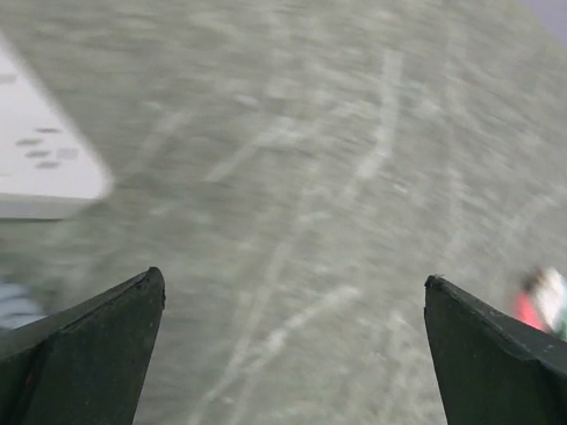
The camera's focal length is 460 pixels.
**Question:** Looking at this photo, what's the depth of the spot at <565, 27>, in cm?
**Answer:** 58.9 cm

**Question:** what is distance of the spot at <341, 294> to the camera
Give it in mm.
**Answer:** 383 mm

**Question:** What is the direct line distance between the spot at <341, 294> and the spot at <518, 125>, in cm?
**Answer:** 35.1 cm

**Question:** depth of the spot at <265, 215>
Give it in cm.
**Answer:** 34.0 cm

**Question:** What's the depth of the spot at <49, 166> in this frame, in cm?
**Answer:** 22.4 cm

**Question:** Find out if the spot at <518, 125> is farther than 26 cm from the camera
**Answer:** yes

